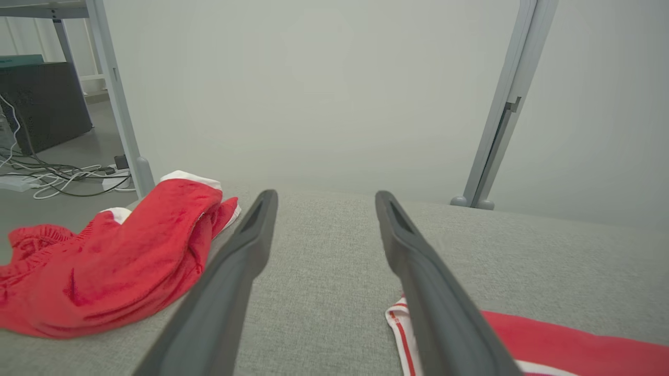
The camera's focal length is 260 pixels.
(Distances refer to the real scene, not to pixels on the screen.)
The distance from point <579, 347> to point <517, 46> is five hundred sixty-nine millimetres.
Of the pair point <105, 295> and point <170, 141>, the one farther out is point <170, 141>.
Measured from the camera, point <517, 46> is five hundred twenty-six millimetres away.
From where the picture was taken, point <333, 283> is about two hundred forty-two millimetres away.
